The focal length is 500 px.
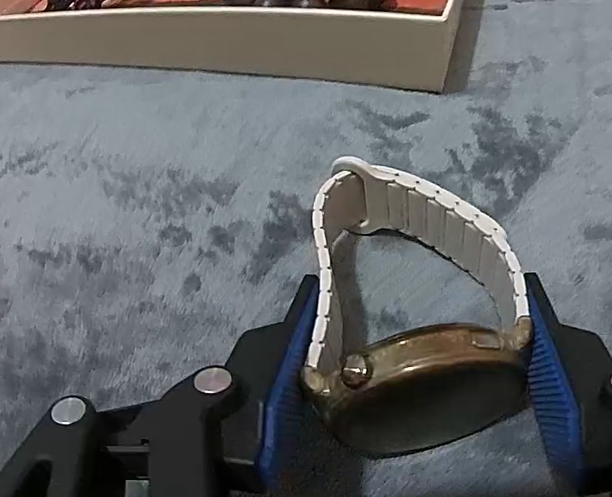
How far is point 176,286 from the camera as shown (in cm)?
15.3

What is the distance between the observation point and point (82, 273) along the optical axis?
0.16 meters

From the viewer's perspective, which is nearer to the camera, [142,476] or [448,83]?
[142,476]

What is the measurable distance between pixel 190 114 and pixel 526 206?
0.14m

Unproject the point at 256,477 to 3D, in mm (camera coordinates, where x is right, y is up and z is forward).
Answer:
(-9, -37, 74)

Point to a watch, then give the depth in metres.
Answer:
(416, 390), 0.092 metres

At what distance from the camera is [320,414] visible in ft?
0.32

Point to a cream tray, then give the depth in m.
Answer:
(222,47), 0.201 m

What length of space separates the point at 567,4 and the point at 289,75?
15.1 cm

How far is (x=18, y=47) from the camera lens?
0.827 ft

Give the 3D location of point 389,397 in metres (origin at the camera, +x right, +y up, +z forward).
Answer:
(0.015, -0.029, 0.092)

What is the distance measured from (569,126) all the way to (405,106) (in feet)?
0.21

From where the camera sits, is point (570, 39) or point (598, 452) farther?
point (570, 39)

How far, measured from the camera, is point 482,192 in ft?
0.50

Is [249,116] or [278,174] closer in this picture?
[278,174]

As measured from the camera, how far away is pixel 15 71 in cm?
25.8

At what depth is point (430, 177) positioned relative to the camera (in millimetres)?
161

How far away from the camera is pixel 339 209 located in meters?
0.14

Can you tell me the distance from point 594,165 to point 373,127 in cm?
8.1
